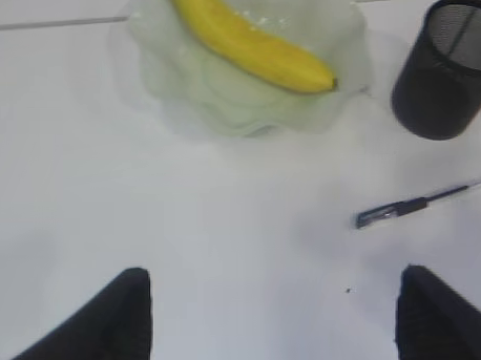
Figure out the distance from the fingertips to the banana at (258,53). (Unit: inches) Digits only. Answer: 15.2
